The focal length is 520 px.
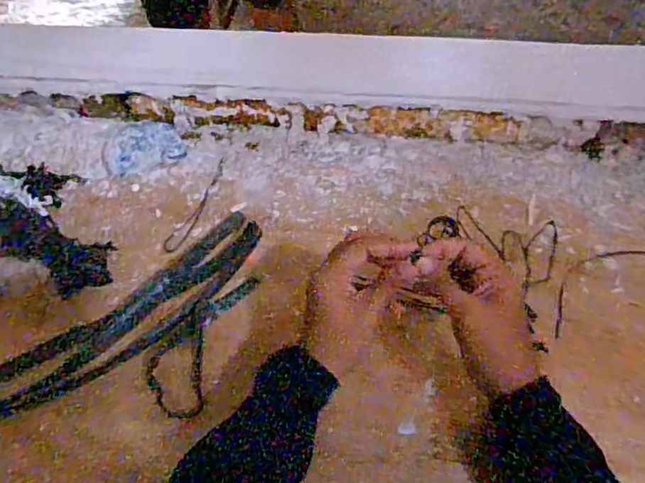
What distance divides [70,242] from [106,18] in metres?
1.960

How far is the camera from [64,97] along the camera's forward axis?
0.637m

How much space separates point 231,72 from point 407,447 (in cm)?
43.7

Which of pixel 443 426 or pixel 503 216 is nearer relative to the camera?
pixel 443 426

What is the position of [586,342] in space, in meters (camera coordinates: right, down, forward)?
(0.242, 0.092, 0.482)

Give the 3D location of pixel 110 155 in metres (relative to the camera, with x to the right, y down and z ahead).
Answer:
(-0.246, -0.099, 0.608)

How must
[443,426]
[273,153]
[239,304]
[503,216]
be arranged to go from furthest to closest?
[273,153] > [503,216] > [239,304] > [443,426]

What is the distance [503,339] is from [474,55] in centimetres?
32.0

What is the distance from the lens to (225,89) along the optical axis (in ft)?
2.003

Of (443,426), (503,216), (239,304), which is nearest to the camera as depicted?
(443,426)

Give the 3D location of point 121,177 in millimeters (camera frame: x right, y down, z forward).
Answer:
(-230, -73, 602)

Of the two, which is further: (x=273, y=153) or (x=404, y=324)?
(x=273, y=153)

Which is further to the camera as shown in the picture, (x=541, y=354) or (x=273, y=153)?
(x=273, y=153)

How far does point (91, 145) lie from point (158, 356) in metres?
0.311

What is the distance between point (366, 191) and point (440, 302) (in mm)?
186

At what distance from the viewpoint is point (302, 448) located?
0.437 metres

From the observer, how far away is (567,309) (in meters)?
0.498

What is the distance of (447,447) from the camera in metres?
0.427

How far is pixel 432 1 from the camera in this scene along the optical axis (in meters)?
1.360

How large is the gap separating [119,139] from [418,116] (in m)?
0.352

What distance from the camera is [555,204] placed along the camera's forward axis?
0.574 metres

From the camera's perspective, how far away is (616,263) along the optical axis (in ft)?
1.757

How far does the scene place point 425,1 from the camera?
1.368m
